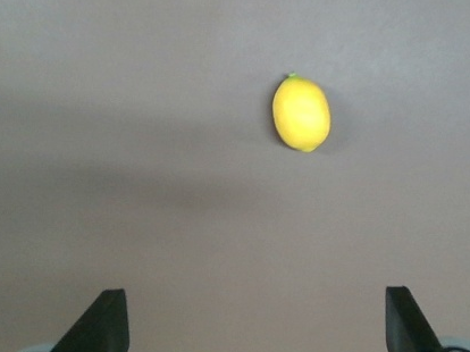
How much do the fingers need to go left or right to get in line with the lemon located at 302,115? Right 3 cm
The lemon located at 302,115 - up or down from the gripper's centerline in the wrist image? Up
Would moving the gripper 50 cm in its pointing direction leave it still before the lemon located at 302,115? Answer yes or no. No
